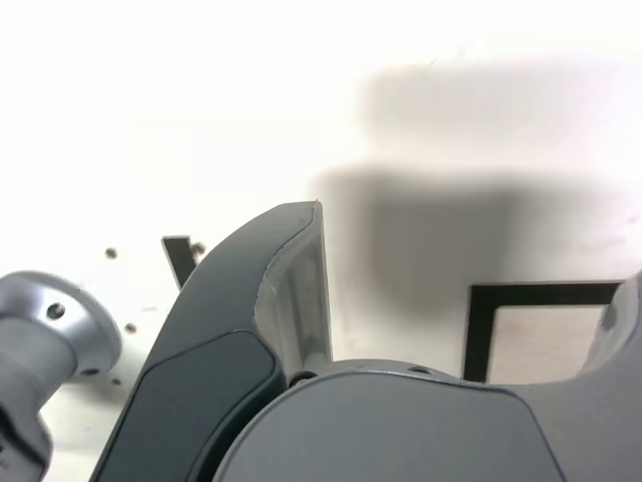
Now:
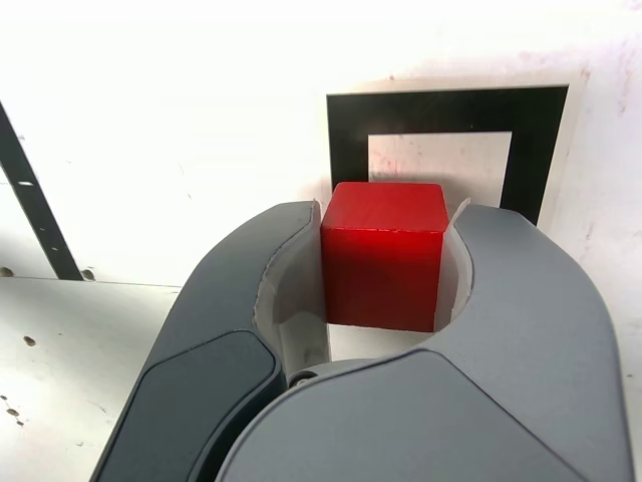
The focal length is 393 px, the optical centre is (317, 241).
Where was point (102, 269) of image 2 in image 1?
hidden
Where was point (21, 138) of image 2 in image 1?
hidden
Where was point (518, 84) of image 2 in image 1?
[611, 281]
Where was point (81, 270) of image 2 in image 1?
hidden
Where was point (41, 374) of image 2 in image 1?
hidden
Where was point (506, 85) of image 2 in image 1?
[603, 281]
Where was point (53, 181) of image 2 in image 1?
hidden
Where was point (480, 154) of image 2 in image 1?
[581, 319]
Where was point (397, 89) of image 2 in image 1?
[523, 282]
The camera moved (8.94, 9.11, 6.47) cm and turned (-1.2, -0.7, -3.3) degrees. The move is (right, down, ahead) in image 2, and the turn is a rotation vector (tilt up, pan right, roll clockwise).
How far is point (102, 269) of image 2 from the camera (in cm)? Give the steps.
Same point in image 1: hidden, so can't triangulate
Depth ~ 24.8 cm
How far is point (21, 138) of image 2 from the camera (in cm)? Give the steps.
Same point in image 1: hidden, so can't triangulate
Depth ~ 20.9 cm
